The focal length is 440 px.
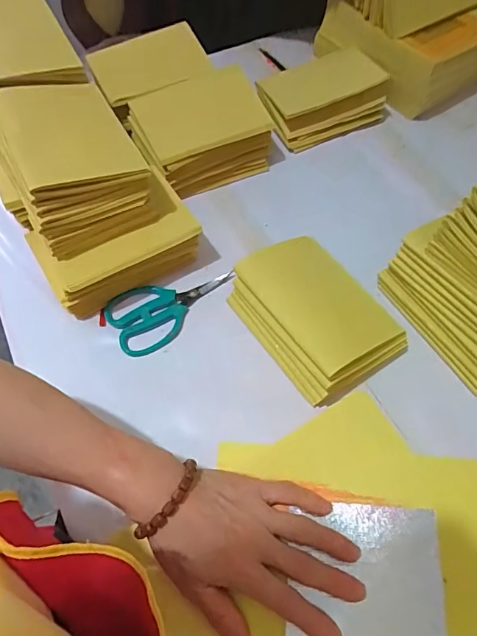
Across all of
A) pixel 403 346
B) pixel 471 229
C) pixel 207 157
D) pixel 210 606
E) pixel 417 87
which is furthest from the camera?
pixel 417 87

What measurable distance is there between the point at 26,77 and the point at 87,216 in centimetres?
17.6

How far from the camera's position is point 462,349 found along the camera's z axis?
17.94 inches

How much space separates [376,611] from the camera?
0.981ft

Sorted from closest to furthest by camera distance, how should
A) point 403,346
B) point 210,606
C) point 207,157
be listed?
point 210,606
point 403,346
point 207,157

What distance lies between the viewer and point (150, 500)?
288 mm

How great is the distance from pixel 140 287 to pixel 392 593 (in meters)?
0.386

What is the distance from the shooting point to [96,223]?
45.6cm

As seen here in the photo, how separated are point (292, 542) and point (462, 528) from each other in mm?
121

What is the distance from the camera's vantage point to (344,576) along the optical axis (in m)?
0.301

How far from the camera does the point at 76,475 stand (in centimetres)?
29.6

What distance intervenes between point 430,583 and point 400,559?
23 millimetres

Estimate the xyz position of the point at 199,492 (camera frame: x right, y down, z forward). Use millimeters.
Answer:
(-27, 122, 305)

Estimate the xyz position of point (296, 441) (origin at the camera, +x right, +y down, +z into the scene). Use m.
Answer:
(0.046, 0.099, 0.352)

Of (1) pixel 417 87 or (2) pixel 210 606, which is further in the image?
(1) pixel 417 87

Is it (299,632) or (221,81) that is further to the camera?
(221,81)

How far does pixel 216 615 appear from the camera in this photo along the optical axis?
28.3cm

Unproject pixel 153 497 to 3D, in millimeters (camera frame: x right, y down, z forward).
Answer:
(-56, 118, 289)

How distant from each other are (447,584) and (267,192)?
487 millimetres

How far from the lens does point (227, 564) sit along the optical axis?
287 mm

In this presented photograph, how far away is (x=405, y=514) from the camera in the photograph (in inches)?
12.65

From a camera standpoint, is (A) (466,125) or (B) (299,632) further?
(A) (466,125)

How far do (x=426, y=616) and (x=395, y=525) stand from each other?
5.6 cm
